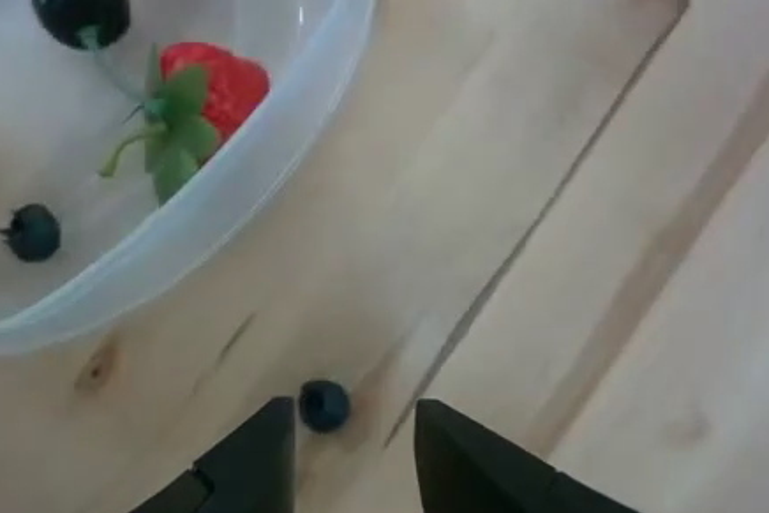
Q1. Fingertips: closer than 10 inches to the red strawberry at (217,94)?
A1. Yep

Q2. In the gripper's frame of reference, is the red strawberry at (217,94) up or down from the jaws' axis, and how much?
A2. Up by 2.4 inches

